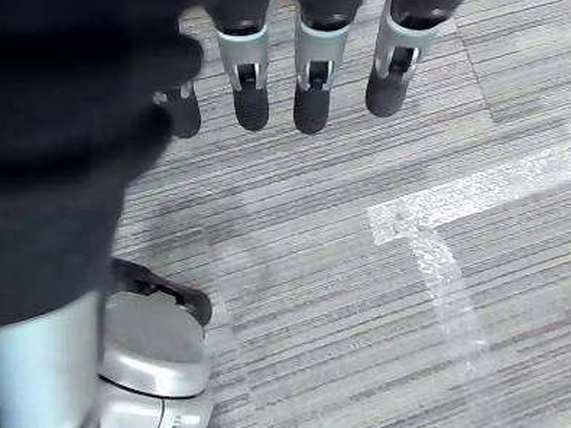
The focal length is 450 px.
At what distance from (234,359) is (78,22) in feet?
1.843

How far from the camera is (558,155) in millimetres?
680

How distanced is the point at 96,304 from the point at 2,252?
0.088ft

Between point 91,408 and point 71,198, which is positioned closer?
point 71,198

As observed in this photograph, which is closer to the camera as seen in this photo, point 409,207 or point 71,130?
point 71,130

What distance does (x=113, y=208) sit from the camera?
0.079 metres

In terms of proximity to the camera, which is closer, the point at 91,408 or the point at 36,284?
the point at 36,284

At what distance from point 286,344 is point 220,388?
0.319ft

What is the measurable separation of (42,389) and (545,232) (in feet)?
2.271

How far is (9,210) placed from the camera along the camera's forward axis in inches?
2.53

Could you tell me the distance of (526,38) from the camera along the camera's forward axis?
69.2 centimetres

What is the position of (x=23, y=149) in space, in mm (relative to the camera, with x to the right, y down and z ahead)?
(-37, -9, 60)

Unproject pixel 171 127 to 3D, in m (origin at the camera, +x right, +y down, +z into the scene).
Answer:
(-0.022, -0.017, 0.085)

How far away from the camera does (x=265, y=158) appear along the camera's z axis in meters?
0.620

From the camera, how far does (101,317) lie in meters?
0.119

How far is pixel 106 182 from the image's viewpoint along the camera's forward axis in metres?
0.073

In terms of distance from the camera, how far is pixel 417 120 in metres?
0.661

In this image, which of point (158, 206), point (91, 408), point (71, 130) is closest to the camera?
point (71, 130)

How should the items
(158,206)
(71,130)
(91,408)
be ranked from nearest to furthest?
1. (71,130)
2. (91,408)
3. (158,206)

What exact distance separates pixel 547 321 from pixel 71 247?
693 millimetres

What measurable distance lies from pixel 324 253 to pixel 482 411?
273 mm

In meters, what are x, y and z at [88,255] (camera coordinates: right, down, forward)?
(-0.036, 0.008, 0.081)

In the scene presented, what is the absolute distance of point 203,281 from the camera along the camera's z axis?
1.919ft
